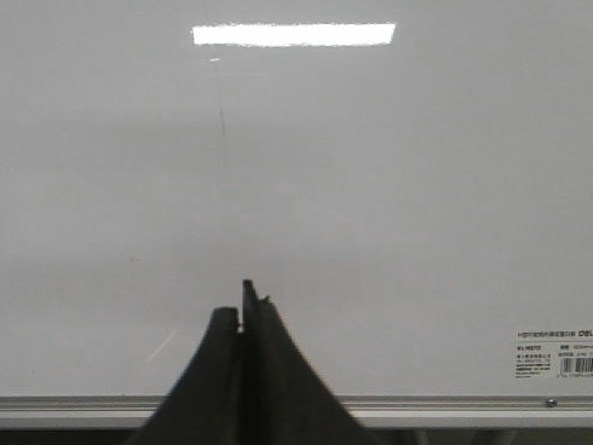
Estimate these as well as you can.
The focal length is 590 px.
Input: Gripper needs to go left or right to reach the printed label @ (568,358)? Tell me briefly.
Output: The printed label @ (568,358) is positioned to the gripper's right.
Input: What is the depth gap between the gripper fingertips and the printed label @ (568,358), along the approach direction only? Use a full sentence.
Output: Measured along the approach axis, the fingertips are short of the printed label @ (568,358) by 16.7 cm.
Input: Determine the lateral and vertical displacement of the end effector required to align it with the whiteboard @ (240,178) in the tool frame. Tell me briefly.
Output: You'd move 0.2 cm left and 3.0 cm down.
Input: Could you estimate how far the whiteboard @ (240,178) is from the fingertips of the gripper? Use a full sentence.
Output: The distance from the fingertips to the whiteboard @ (240,178) is 18.9 cm.
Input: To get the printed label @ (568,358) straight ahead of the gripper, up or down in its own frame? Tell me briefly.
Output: Move the gripper down.
